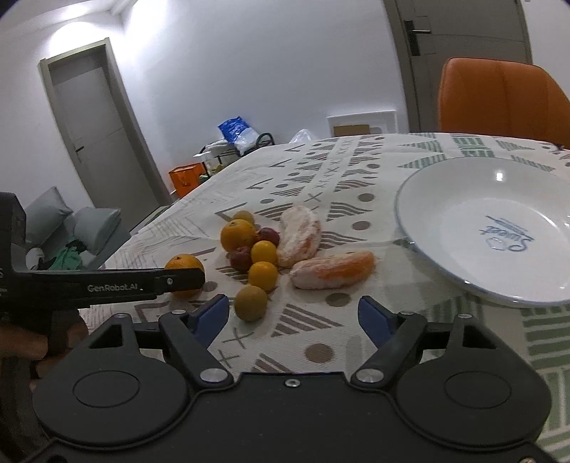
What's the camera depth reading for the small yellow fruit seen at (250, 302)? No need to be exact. The depth is 191 mm.
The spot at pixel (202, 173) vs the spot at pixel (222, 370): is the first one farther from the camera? yes
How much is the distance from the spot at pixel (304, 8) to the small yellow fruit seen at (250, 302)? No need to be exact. Close to 1818 mm.
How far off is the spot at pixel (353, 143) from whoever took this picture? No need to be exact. Maybe 467 mm.
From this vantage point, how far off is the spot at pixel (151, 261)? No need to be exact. 306 mm.
